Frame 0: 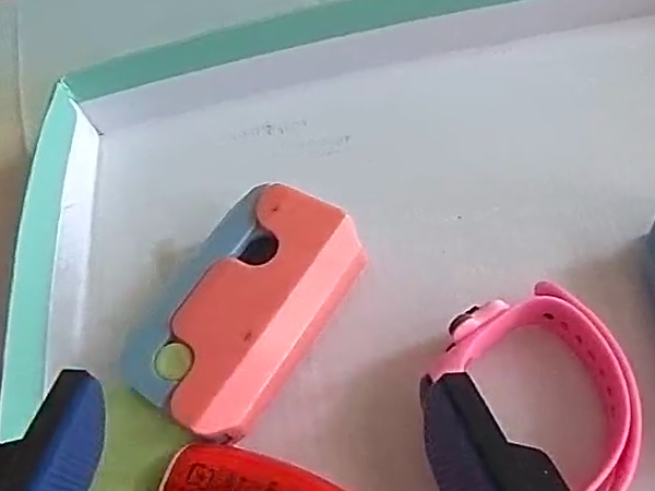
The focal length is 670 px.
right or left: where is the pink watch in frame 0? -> right
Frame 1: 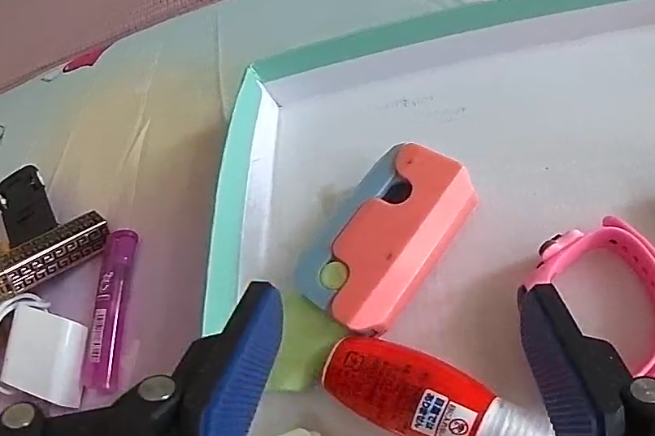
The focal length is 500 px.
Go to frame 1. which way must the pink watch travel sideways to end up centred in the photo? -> left
